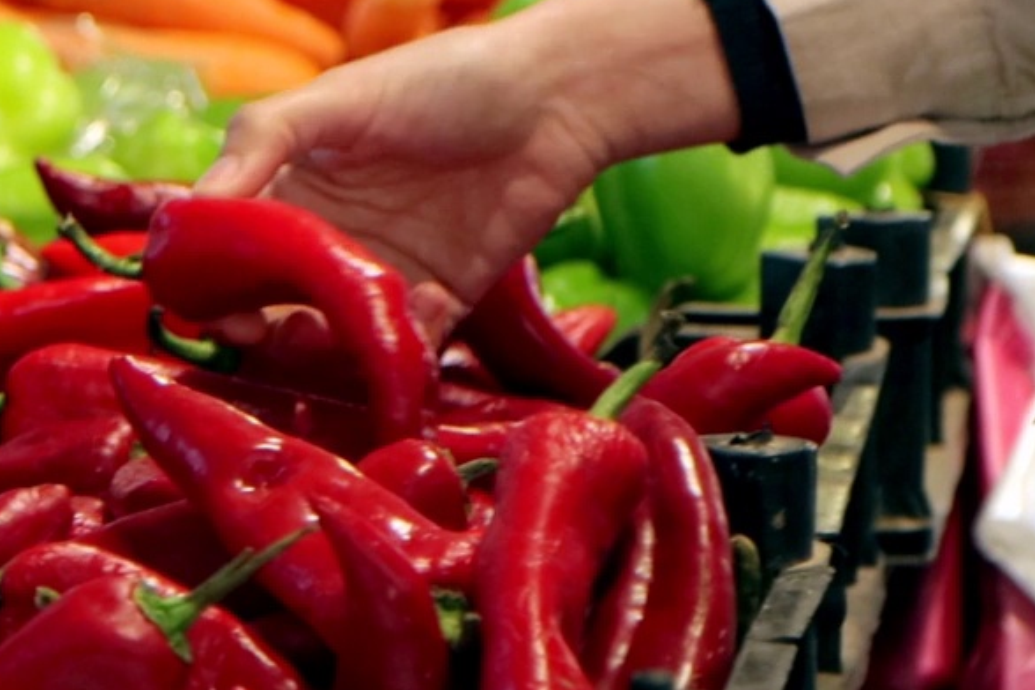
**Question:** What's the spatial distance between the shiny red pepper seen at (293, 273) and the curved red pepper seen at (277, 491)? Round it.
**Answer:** roughly 6 in

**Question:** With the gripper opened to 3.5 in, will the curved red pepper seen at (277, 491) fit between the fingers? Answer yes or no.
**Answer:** yes

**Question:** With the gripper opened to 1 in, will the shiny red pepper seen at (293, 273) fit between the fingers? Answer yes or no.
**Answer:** no

